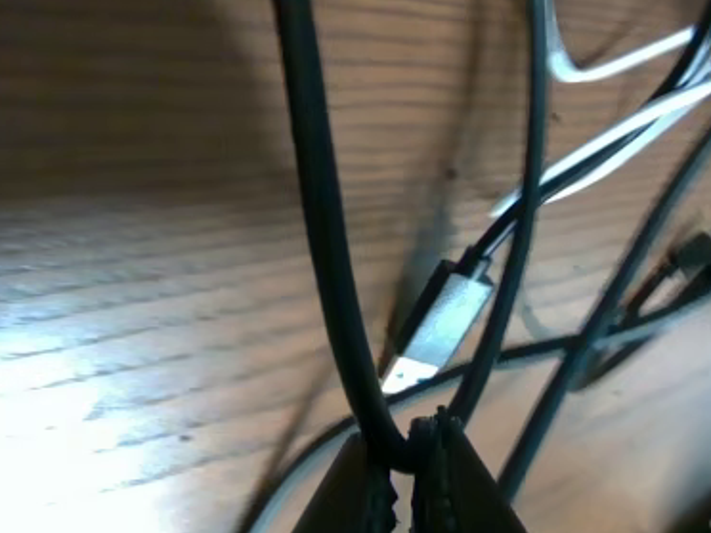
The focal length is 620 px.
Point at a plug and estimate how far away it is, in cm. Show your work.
Pixel: (455, 293)
Endpoints: (399, 391), (467, 274)
Size in the image = sqrt((467 - 399)**2 + (391 - 274)**2) = 135 px
Actual size ~ 3.8 cm
Depth = focal length * actual size / size in the image = 620 * 3.8 / 135 = 17.5 cm
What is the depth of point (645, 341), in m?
0.274
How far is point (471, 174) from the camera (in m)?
0.165
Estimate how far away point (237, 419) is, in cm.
14.0
